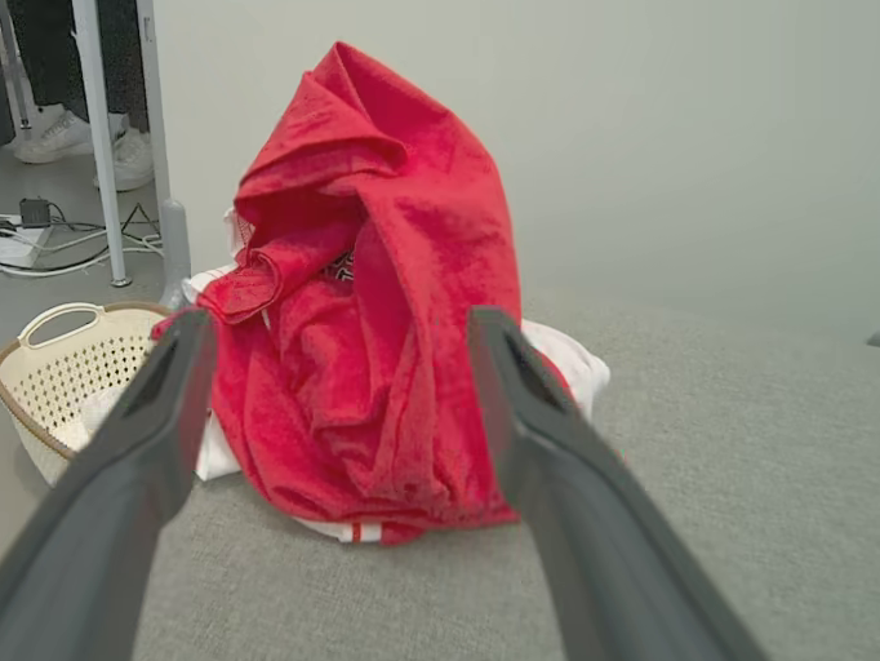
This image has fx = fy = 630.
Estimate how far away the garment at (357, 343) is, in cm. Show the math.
Real size ≈ 19.7 cm
Edges: (353, 522), (365, 56)
Apparent size = √((365 − 353)² + (522 − 56)²) = 466 px
Depth = focal length × real size ÷ apparent size = 630 × 19.7 ÷ 466 = 26.6 cm
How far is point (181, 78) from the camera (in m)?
0.92
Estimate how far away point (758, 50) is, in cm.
64.5
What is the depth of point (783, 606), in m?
0.24
